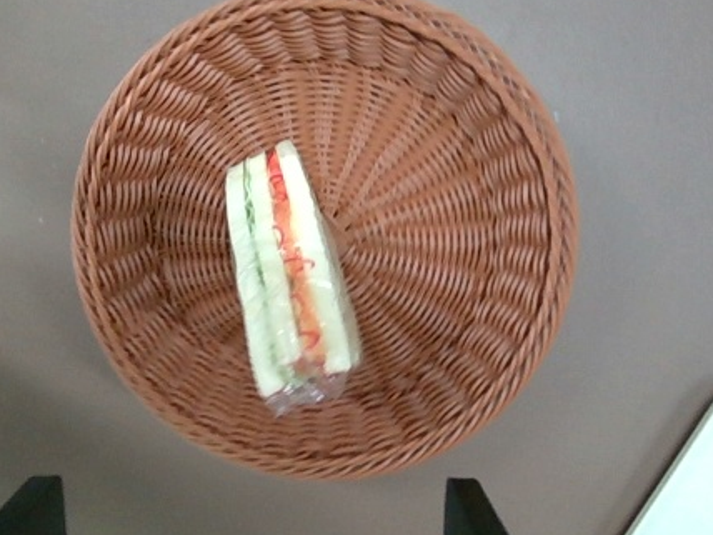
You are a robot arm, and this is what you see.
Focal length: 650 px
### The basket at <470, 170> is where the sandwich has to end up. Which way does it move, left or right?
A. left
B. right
B.

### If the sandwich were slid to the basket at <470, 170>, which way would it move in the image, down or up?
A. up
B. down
A.

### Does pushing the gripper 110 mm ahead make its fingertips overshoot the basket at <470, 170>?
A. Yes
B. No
B.

